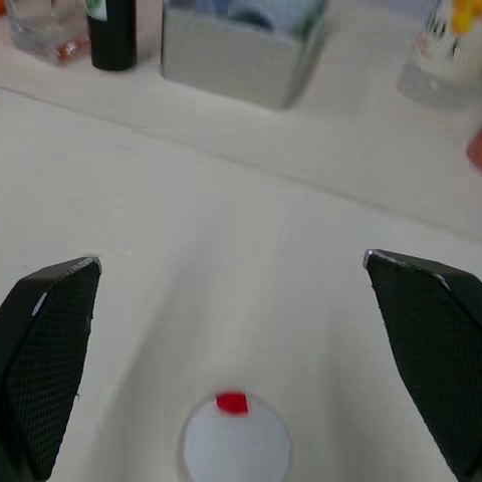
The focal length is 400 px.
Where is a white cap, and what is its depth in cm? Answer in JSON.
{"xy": [235, 442], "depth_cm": 13.2}
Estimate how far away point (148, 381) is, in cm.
15.5
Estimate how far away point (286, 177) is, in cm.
25.6
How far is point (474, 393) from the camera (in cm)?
6.4
